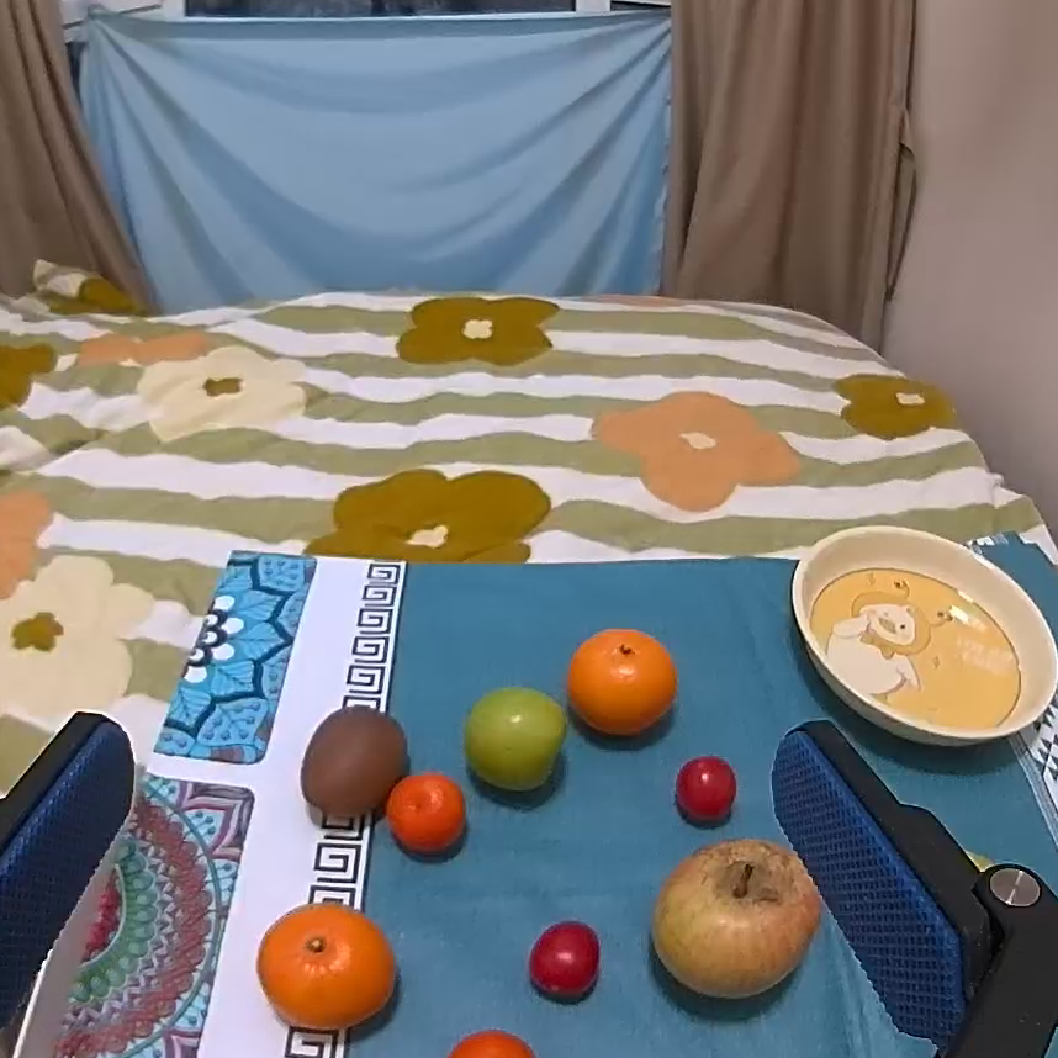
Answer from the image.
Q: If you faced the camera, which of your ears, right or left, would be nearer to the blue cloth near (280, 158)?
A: Right.
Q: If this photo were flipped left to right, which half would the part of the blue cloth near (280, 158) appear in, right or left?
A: Right.
